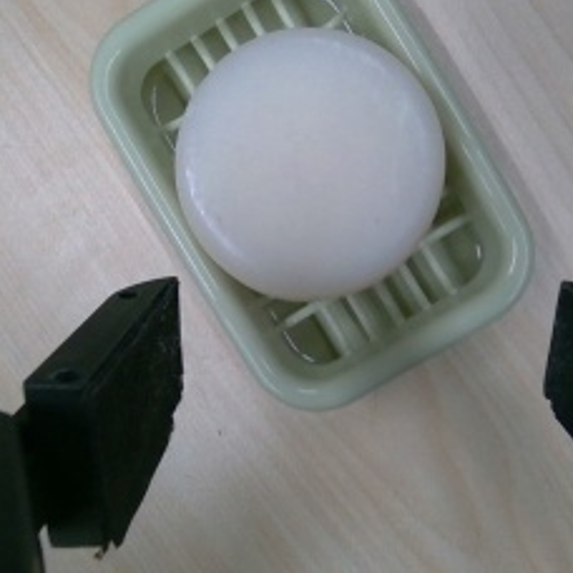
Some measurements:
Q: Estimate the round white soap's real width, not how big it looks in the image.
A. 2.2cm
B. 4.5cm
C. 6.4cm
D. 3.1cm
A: C. 6.4cm
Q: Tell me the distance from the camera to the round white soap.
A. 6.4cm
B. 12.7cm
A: B. 12.7cm
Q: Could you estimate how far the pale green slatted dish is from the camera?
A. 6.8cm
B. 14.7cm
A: B. 14.7cm
